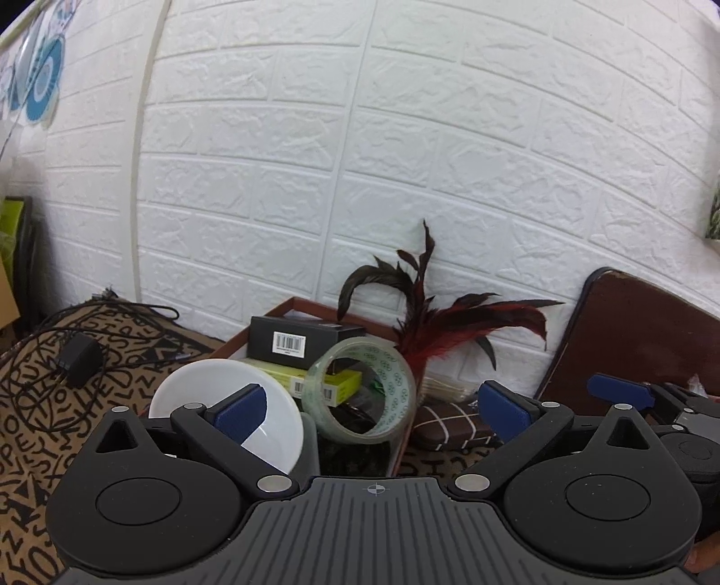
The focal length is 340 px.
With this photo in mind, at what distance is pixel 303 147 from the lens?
0.350m

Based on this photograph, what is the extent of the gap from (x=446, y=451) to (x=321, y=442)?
17.3 centimetres

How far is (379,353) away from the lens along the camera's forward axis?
0.960ft

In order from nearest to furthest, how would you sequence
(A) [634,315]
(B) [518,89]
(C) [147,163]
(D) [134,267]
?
(B) [518,89], (A) [634,315], (C) [147,163], (D) [134,267]

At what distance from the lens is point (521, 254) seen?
357mm

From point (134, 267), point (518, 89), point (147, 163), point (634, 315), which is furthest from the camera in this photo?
point (134, 267)

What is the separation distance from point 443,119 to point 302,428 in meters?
0.329

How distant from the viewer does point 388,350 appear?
287 millimetres

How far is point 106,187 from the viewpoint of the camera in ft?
1.333

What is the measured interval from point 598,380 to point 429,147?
0.279m

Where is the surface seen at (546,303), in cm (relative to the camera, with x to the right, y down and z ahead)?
(20.7, -0.2, 36.4)

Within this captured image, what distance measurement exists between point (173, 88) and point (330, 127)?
0.831 feet

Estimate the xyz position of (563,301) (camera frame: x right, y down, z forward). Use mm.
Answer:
(235, -4, 368)

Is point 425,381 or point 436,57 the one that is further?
point 425,381

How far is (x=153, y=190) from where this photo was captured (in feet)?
1.305

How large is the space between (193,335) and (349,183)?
12.80 inches

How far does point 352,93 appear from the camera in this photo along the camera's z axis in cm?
31.8

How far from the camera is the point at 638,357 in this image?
0.356 m

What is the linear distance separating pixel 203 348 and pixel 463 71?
490 mm

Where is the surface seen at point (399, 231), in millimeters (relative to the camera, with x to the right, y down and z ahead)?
(29, -83, 372)

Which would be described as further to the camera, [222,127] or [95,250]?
[95,250]

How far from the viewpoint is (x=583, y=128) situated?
285 mm
